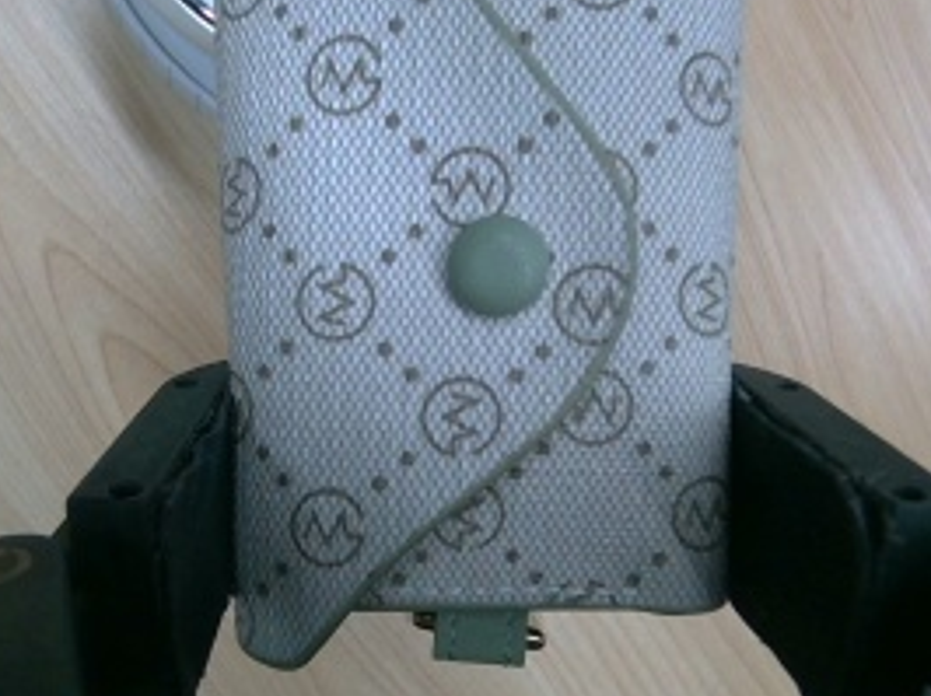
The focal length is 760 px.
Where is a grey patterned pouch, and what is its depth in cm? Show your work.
Pixel: (484, 278)
Edge pixels: (232, 306), (726, 306)
Size in the image = 726 - 232 = 494 px
Physical size ≈ 5.3 cm
Distance from the camera = focal length * physical size / size in the image = 760 * 5.3 / 494 = 8.2 cm
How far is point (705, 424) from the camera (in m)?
0.083
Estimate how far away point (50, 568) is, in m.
0.065
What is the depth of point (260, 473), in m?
0.085
